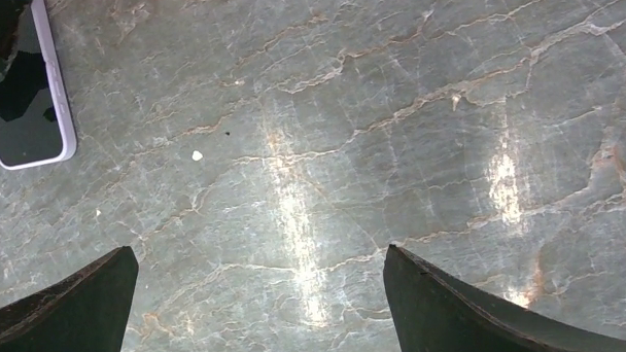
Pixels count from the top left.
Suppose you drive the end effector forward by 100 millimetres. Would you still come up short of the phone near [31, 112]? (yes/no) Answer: yes
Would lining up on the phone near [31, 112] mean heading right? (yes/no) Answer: no
